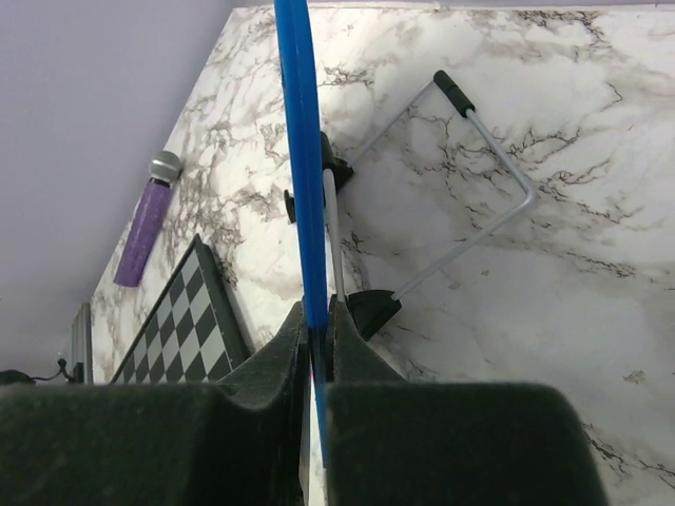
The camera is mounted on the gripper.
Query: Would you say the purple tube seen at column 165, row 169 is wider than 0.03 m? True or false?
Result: True
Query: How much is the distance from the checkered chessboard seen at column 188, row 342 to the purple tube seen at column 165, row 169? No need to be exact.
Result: 37 cm
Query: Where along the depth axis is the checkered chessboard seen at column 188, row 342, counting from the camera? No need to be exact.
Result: 45 cm
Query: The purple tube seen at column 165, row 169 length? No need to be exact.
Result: 24 cm
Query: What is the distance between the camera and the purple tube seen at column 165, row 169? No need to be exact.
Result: 70 cm
